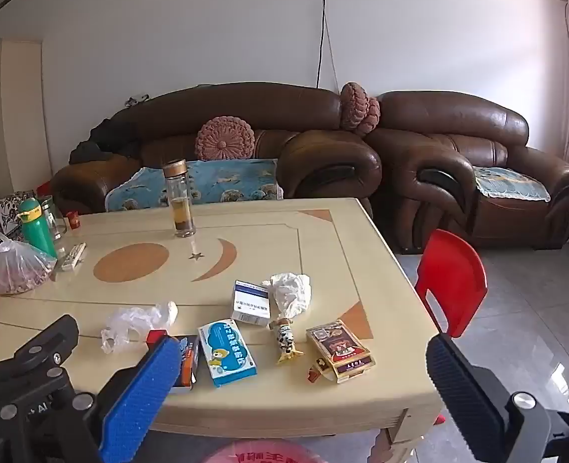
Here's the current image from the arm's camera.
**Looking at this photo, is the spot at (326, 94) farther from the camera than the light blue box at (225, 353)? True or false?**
true

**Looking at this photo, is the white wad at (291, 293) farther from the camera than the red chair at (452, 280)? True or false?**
false

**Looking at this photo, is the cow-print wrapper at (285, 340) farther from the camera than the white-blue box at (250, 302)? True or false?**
false

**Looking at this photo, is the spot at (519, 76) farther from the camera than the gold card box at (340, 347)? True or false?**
true

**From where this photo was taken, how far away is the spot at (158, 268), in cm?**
roughly 67.1 cm

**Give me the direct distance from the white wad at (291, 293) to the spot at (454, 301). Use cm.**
roughly 41.1 cm

